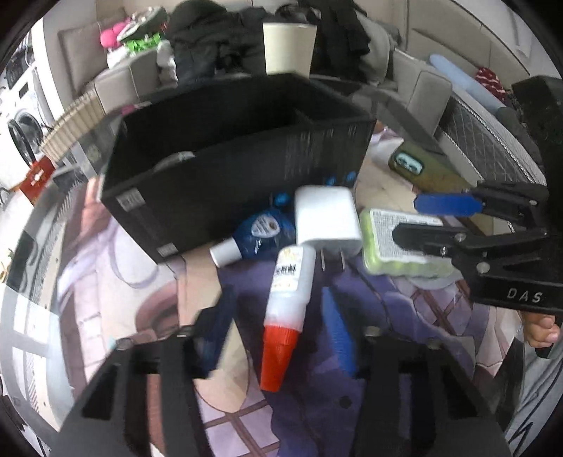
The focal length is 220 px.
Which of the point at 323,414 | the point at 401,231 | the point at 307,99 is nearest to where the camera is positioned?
the point at 323,414

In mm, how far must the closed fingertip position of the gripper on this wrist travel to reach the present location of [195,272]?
58

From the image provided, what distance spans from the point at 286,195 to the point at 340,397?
13.7cm

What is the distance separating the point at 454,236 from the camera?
0.09 m

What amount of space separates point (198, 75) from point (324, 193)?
2.201 ft

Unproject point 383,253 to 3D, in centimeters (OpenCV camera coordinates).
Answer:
(6.7, 1.3, 12.9)

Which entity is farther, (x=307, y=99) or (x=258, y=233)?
(x=307, y=99)

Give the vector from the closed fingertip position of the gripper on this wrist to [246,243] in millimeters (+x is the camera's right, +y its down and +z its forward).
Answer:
(-21, -29, 4)

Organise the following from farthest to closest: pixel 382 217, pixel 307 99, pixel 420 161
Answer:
1. pixel 420 161
2. pixel 307 99
3. pixel 382 217

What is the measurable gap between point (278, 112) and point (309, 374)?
0.24m

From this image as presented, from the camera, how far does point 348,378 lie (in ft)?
0.34

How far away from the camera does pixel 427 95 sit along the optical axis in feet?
1.78

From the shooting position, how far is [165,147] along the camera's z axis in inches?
7.05

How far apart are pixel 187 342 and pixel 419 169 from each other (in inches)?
9.95

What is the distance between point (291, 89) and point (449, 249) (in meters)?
0.20

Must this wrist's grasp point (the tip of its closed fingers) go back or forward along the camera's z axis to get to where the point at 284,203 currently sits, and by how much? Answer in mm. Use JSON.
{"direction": "forward", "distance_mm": 23}

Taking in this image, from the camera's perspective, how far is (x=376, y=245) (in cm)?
13.3

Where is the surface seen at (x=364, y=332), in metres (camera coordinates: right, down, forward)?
(0.033, 0.038, 0.074)

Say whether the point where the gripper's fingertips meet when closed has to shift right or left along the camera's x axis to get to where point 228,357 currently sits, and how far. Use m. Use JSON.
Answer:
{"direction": "left", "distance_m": 0.030}

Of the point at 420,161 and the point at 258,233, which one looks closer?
the point at 258,233

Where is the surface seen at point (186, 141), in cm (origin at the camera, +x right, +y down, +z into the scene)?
(-9.3, -9.3, 18.7)

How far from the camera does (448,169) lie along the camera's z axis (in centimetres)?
20.4

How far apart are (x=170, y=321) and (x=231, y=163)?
0.338 ft

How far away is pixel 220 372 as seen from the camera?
0.10 meters

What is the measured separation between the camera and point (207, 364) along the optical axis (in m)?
0.07

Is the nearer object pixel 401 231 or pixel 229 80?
pixel 401 231

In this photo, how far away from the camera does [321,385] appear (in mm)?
101
